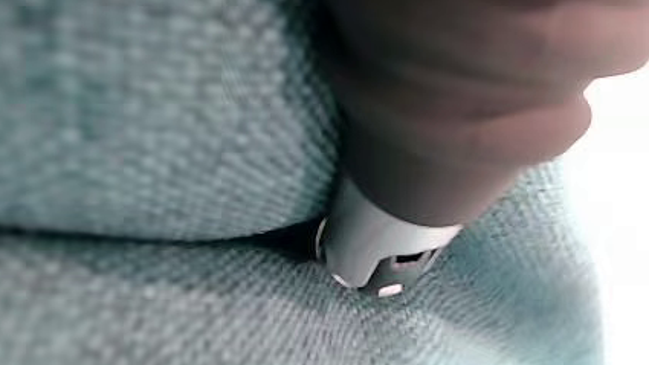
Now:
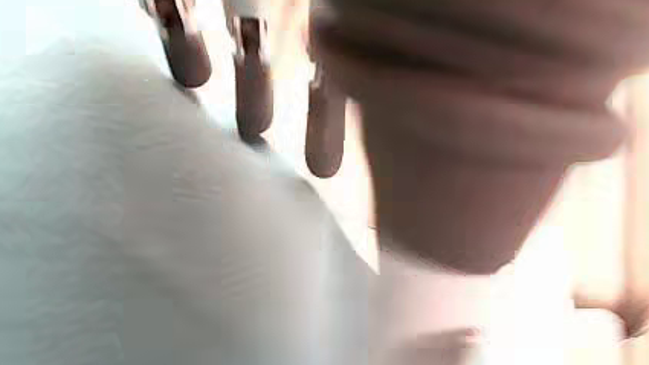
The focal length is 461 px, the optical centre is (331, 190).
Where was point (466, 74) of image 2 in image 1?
on the gripper
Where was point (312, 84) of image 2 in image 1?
moved
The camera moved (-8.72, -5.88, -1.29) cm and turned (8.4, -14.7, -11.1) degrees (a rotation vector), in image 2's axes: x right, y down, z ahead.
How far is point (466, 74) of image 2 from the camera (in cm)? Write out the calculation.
In image 1: it moves with the camera, so can't triangulate
Depth by eye ≈ 5.7 cm
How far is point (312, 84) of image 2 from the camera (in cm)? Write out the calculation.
In image 1: it moved, so can't triangulate
Depth by eye ≈ 12.4 cm
